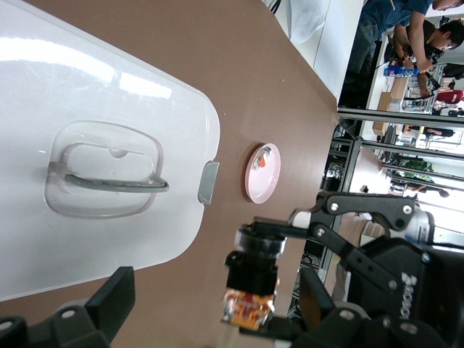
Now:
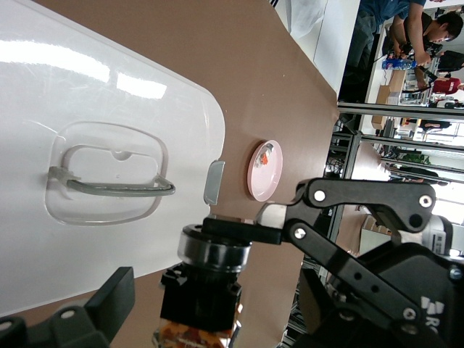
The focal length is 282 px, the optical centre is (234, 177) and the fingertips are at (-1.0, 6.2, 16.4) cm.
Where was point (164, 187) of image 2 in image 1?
[158, 184]
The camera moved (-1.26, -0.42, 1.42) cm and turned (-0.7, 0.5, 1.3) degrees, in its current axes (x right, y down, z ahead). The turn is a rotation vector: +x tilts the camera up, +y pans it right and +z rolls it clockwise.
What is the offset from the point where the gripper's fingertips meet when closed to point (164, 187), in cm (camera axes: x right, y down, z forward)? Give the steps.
Same point in image 1: (158, 184)
Lens distortion: small
Corrected for the turn = (158, 184) rotated by (0.7, -0.5, -1.3) degrees = (156, 182)
Parallax in x = 156 - 164 = -8 px, too small to triangulate
Estimated depth: about 29.3 cm
Right of the camera = (x - centre x) * depth / focal length = (164 - 234) * 29.3 / 282 = -7.3 cm
Down from the camera = (y - centre y) * depth / focal length = (187 - 177) * 29.3 / 282 = 1.0 cm
Offset = (right, down, depth) - fingertips = (-7.3, 1.0, 29.3) - (-1.0, 6.2, 16.4) = (-6.3, -5.2, 12.9) cm
Between the fingers? no
